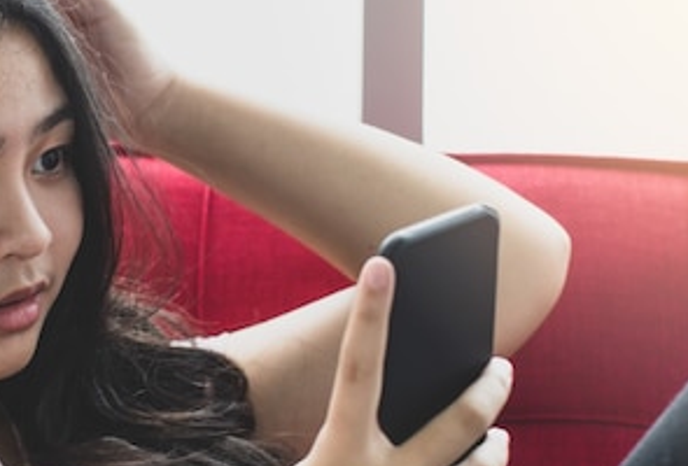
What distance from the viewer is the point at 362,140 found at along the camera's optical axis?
52.8 inches

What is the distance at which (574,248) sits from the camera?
4.66 ft

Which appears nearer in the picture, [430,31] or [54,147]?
[54,147]

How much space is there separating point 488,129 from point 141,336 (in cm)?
72

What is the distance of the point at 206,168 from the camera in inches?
52.2

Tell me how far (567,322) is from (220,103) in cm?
35

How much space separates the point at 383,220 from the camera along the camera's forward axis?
131 centimetres

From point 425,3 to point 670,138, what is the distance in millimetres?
310

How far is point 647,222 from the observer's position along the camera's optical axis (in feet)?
4.70

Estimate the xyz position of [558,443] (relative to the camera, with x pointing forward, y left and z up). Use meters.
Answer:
(1.38, -0.18, -0.18)

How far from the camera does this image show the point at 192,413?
4.00 ft

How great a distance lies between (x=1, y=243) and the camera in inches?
39.8

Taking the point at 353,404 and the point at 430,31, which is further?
the point at 430,31

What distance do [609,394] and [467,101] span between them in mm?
586

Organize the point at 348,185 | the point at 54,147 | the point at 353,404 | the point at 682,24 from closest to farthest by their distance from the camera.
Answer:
1. the point at 353,404
2. the point at 54,147
3. the point at 348,185
4. the point at 682,24

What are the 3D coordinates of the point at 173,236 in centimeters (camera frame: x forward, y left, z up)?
(136, 14, 0)

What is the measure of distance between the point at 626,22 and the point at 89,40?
2.49 feet

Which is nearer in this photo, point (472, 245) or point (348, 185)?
point (472, 245)

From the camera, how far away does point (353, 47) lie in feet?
6.34

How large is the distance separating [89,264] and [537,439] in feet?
1.38

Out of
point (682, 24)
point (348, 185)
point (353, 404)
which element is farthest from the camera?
point (682, 24)

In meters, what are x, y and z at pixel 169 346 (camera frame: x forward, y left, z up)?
(1.27, 0.14, -0.09)

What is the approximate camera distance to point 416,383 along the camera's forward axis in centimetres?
83
